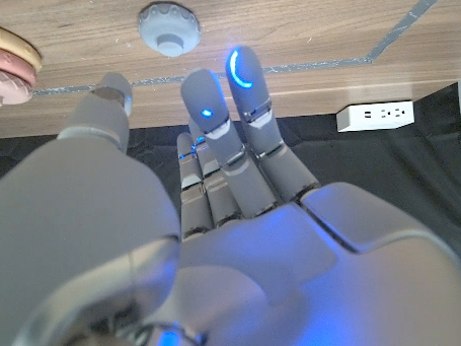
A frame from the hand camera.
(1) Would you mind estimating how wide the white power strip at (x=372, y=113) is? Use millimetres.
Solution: About 56 millimetres
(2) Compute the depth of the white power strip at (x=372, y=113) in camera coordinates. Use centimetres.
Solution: About 51.0 centimetres
